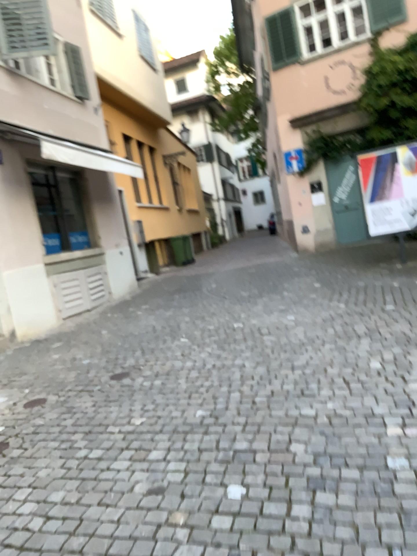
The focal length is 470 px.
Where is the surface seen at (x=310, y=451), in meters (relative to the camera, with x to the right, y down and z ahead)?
(0.57, 0.99, 2.57)

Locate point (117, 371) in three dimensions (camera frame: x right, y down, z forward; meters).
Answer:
(-0.86, 0.94, 4.45)

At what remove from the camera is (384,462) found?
2.41 meters

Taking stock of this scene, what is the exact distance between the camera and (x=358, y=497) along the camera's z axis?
7.05 feet

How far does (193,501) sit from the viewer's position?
225cm

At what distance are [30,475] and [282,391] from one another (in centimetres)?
177

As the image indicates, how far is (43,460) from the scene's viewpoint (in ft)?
9.50

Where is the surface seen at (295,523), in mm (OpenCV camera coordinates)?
(379, 1084, 2020)

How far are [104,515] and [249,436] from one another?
0.97 meters

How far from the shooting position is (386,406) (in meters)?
3.00

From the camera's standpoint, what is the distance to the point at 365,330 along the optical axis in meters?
4.56

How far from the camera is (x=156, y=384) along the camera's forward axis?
395cm

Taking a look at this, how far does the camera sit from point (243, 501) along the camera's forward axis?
2.21m

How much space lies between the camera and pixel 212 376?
3.99m

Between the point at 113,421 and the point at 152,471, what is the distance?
2.73ft
